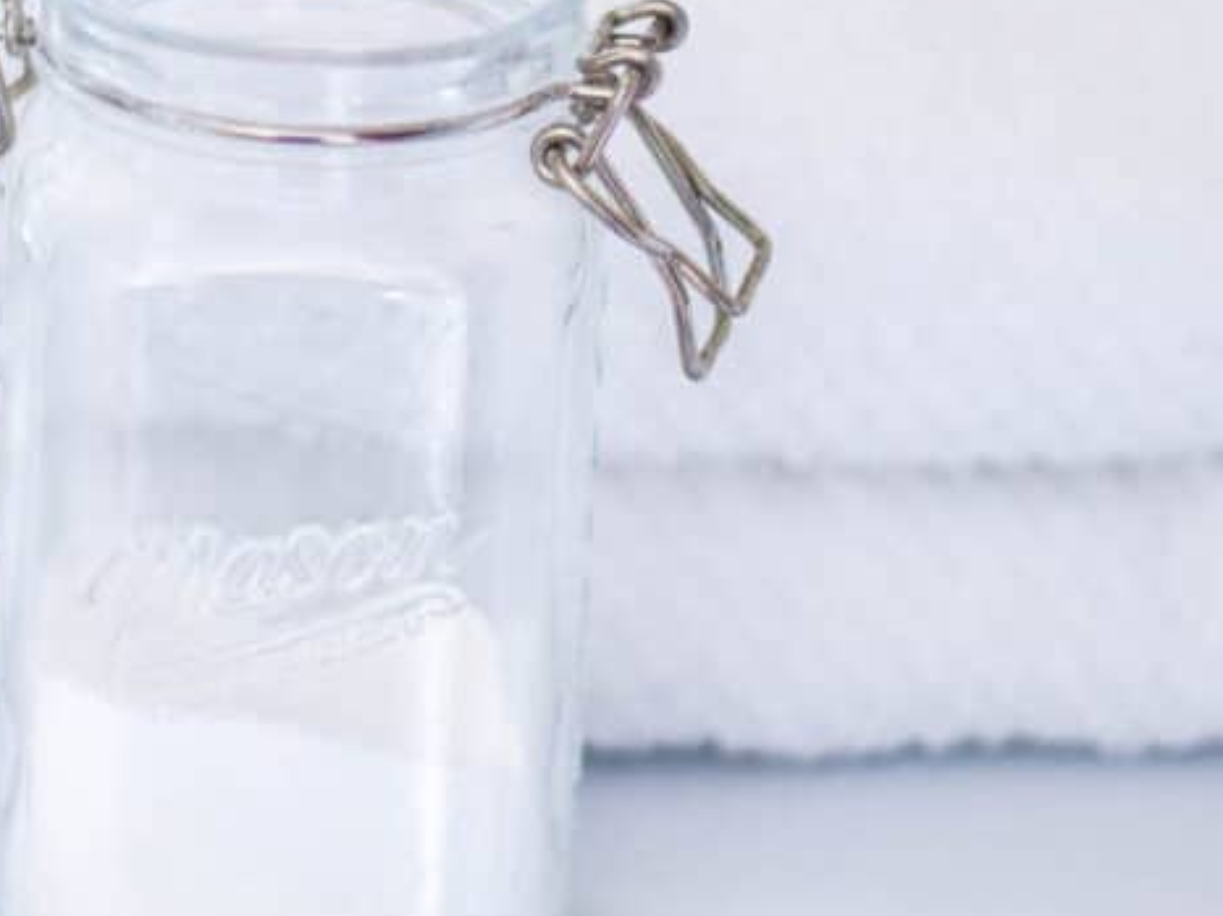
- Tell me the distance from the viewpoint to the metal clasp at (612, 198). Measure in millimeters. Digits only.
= 641
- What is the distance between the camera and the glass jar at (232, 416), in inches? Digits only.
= 25.3
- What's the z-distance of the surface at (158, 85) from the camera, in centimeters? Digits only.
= 62.7
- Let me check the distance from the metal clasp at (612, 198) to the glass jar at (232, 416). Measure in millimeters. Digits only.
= 50
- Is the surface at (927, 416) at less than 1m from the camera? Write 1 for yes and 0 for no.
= 1
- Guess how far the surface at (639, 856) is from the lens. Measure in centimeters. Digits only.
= 68.9
